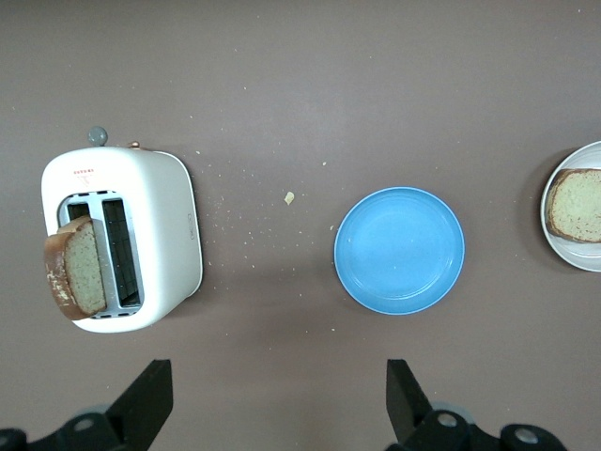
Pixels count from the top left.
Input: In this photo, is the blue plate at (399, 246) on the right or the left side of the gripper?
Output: right
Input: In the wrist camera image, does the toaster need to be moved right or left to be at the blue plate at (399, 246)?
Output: right
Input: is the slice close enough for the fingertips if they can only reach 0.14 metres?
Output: No
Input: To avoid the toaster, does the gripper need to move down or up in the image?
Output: down
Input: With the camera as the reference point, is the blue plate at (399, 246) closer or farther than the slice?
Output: farther
